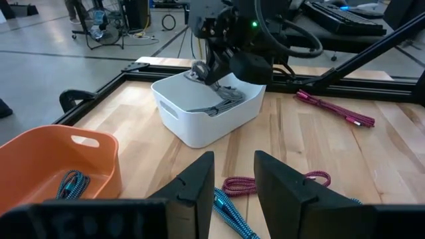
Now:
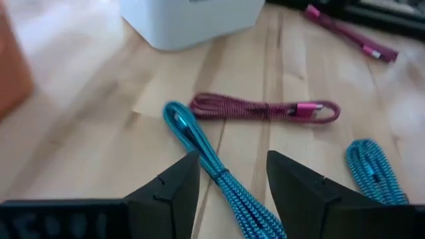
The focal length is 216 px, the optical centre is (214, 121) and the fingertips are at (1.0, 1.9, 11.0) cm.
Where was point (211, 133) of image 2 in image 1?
[240, 206]
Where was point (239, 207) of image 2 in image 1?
out of view
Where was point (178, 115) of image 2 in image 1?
[216, 197]
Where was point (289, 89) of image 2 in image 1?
[292, 163]
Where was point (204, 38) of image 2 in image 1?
[224, 133]
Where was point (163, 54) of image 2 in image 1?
[197, 150]
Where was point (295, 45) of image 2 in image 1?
[293, 125]
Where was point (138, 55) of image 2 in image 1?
[180, 153]
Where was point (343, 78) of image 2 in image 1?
[334, 147]
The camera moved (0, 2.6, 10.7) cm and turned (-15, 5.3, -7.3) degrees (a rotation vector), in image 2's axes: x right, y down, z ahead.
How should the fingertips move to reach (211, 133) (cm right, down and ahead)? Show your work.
In image 1: (240, 206)
Lens distortion: small
Corrected for the turn = (240, 206) rotated by (15, -5.3, 7.3) degrees = (212, 147)
Disparity in y = 147 - 133 = 14 px
Pixels from centre = 147 - 121 = 26 px
Depth = (focal length × move down - pixels from centre × move ahead) / disparity = (216 × 2.6 - 26 × 10.7) / 14 = (561.6 - 278.2) / 14 = 283.4 / 14 = 20.2 cm
Right of the camera = (x - centre x) × depth / focal length = (211 - 214) × 20.2 / 216 = -0.3 cm
Down from the camera = (y - centre y) × depth / focal length = (133 - 121) × 20.2 / 216 = 1.1 cm
From the fingertips = (right, down, depth) - fingertips = (-0.3, 1.1, 20.2) - (1.0, 1.9, 11.0) = (-1.3, -0.8, 9.2) cm
Between the fingers? no
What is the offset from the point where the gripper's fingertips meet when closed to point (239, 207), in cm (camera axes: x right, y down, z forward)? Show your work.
In image 1: out of view, so can't triangulate
Depth by eye ≈ 14.7 cm
Right of the camera = (x - centre x) × depth / focal length = (239 - 214) × 14.7 / 216 = 1.7 cm
Down from the camera = (y - centre y) × depth / focal length = (207 - 121) × 14.7 / 216 = 5.9 cm
From the fingertips = (right, down, depth) - fingertips = (1.7, 5.9, 14.7) - (1.0, 1.9, 11.0) = (0.7, 4.0, 3.7) cm
Between the fingers? no
